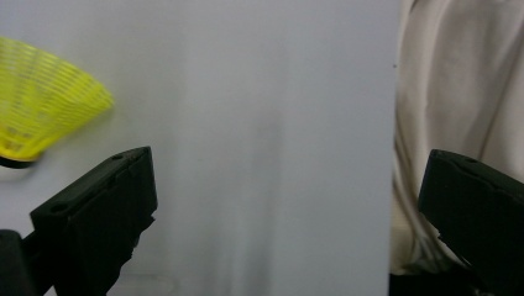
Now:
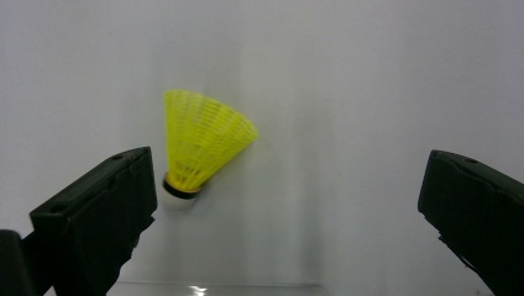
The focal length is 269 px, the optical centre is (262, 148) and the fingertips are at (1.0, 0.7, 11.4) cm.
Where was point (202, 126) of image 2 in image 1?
[51, 90]
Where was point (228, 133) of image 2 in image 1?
[84, 103]
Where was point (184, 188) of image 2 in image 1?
[15, 156]
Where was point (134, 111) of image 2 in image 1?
out of view
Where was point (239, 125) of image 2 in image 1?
[98, 96]
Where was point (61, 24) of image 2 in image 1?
out of view
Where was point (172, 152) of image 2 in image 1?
[3, 116]
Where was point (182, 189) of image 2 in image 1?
[11, 157]
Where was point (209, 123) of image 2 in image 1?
[62, 89]
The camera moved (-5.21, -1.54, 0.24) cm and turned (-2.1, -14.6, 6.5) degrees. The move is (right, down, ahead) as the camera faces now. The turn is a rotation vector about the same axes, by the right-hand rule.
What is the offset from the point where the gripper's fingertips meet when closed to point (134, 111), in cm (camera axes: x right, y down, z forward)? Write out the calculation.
Match in image 1: out of view, so can't triangulate
Estimated depth ≈ 21.3 cm
Right of the camera = (x - centre x) · depth / focal length = (134 - 262) · 21.3 / 269 = -10.1 cm
Down from the camera = (y - centre y) · depth / focal length = (111 - 148) · 21.3 / 269 = -2.9 cm
Offset = (right, down, depth) - fingertips = (-10.1, -2.9, 21.3) - (1.0, 0.7, 11.4) = (-11.1, -3.6, 9.9) cm
Between the fingers? no
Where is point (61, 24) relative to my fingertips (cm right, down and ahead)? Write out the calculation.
Match in image 1: out of view, so can't triangulate
Estimated depth ≈ 22.3 cm
Right of the camera ≈ -16.8 cm
Down from the camera ≈ -10.4 cm
Offset = (right, down, depth) - fingertips = (-16.8, -10.4, 22.3) - (1.0, 0.7, 11.4) = (-17.8, -11.1, 10.9) cm
Between the fingers? no
